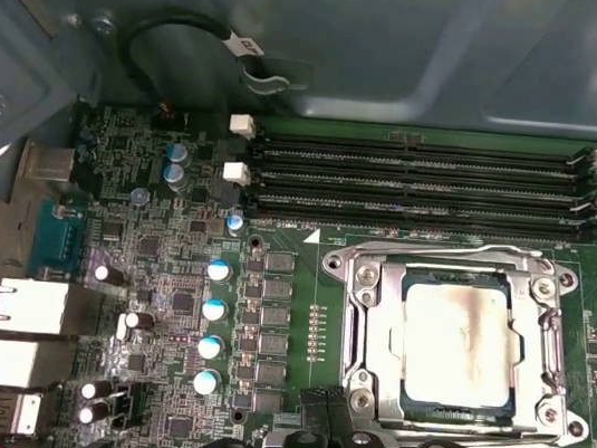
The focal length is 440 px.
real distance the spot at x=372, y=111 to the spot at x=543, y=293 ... 4.0 in
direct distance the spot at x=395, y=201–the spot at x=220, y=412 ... 4.2 in
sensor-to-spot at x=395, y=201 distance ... 7.2 in
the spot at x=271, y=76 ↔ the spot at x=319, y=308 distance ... 3.6 in
